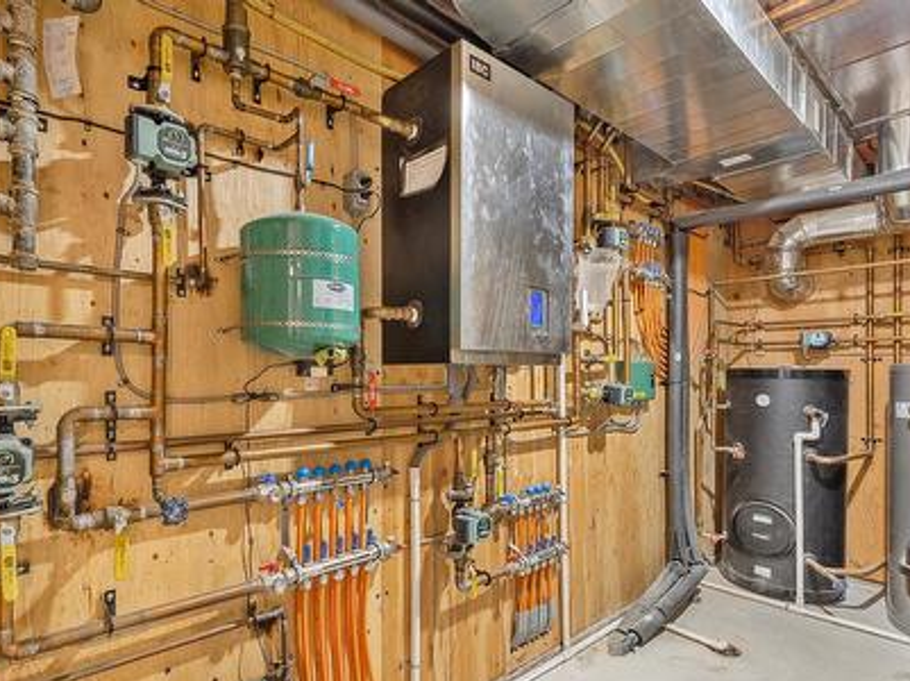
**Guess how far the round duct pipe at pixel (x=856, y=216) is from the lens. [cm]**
261cm.

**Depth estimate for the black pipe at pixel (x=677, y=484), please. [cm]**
267cm.

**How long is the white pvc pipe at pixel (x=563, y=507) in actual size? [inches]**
40in.

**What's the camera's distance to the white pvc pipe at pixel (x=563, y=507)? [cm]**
214cm.

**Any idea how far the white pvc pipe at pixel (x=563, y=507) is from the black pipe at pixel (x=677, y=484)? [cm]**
83cm.

